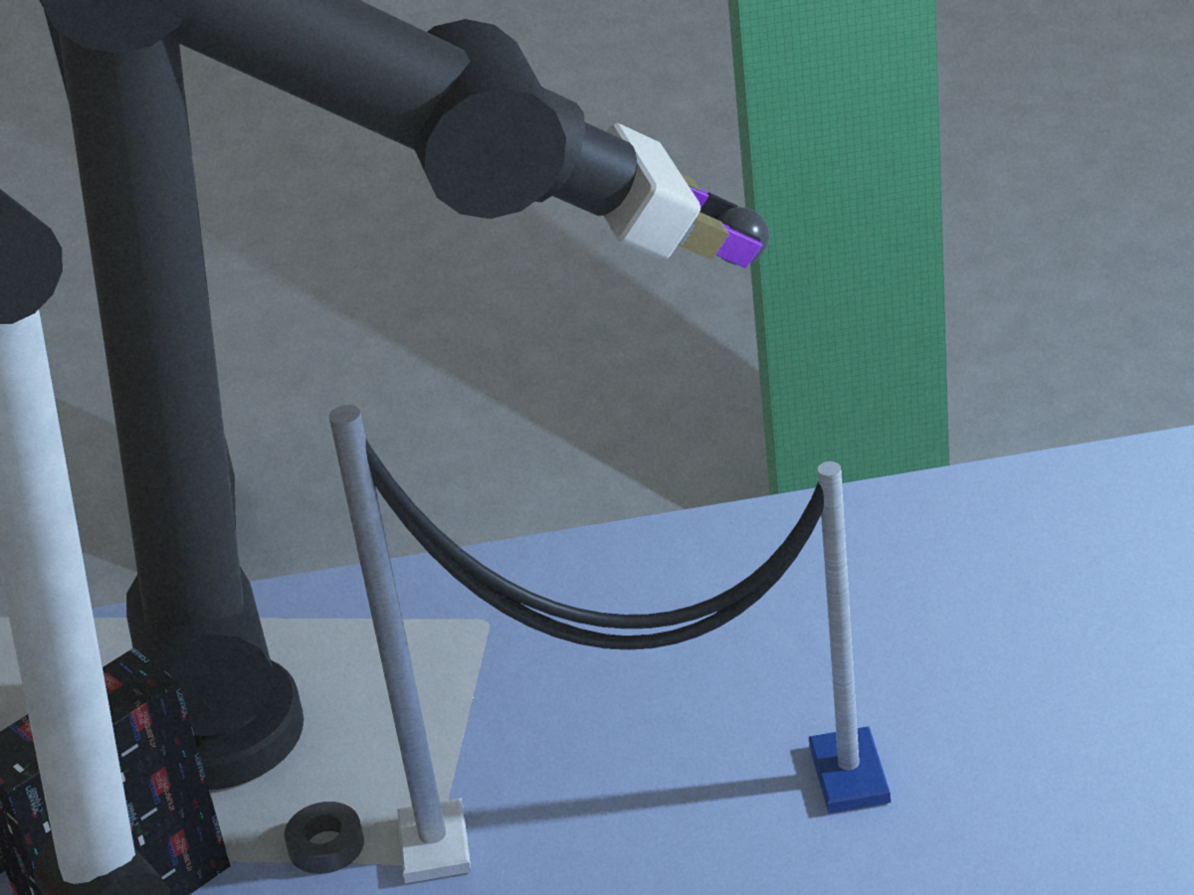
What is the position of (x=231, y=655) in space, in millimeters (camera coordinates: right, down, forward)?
(-296, 169, 2050)

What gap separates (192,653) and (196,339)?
0.283m

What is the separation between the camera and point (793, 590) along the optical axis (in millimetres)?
2242

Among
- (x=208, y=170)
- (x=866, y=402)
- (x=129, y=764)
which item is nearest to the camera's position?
(x=129, y=764)

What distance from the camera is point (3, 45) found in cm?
506.1

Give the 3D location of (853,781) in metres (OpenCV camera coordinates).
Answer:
(0.205, 0.267, 2.026)

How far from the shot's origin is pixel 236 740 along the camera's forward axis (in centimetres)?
211.3

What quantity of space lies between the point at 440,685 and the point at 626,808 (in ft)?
0.755

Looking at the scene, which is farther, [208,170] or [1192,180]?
[208,170]

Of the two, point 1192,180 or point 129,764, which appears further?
point 1192,180

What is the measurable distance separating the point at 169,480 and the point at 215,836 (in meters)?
0.292

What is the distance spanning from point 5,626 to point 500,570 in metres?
0.458

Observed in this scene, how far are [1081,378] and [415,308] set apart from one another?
3.569ft

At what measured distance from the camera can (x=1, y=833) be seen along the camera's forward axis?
1.915m

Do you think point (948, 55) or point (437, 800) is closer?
point (437, 800)

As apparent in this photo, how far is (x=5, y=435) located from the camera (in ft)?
5.060

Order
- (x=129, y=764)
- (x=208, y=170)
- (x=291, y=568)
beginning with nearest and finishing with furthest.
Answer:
(x=129, y=764)
(x=291, y=568)
(x=208, y=170)

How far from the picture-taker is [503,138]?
1840 millimetres

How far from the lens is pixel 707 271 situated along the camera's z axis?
4138 mm

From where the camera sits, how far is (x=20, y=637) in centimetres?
163.8

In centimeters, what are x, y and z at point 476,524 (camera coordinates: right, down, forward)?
(-17.6, 11.2, 367.7)

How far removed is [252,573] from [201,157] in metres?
1.226

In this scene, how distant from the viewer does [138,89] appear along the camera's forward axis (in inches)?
69.49
